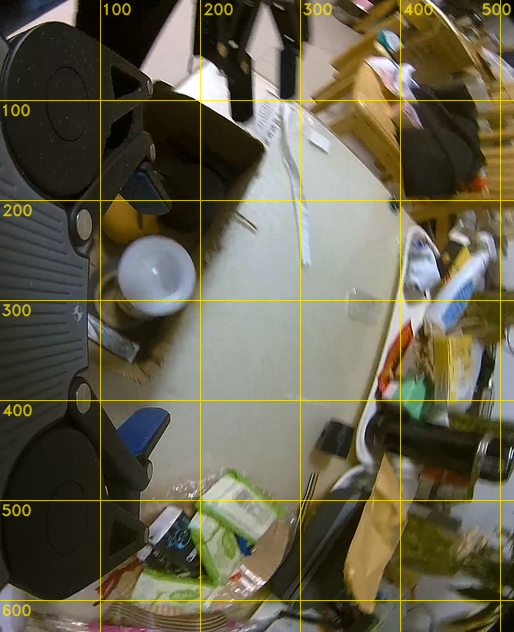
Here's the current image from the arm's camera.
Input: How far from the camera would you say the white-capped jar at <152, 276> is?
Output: 19.5 cm, roughly.
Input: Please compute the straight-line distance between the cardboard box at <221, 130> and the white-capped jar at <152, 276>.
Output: Looks like 16.0 cm.
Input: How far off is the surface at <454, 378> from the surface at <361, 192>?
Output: Estimated: 32.5 cm.
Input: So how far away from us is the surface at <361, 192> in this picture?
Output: 42.1 cm or so.
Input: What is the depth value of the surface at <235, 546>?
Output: 26.2 cm, roughly.
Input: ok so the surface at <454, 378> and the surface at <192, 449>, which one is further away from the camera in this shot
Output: the surface at <454, 378>
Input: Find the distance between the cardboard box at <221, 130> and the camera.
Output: Depth: 24.1 cm.
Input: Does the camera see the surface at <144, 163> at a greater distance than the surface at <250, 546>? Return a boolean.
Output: False
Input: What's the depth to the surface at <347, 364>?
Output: 38.7 cm.
